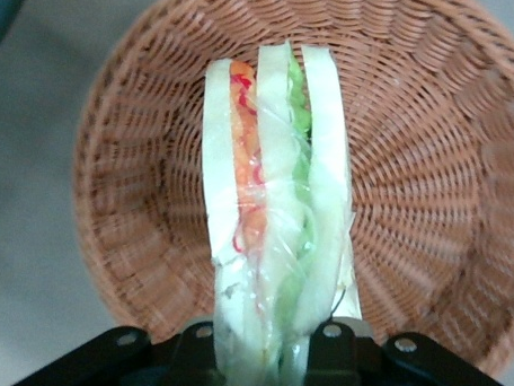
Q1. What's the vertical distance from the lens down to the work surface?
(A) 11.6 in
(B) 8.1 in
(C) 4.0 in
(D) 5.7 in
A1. (A)

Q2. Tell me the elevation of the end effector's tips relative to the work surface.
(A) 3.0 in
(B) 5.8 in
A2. (B)

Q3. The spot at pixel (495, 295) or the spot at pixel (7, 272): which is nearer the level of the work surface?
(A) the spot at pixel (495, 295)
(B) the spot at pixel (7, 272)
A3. (B)

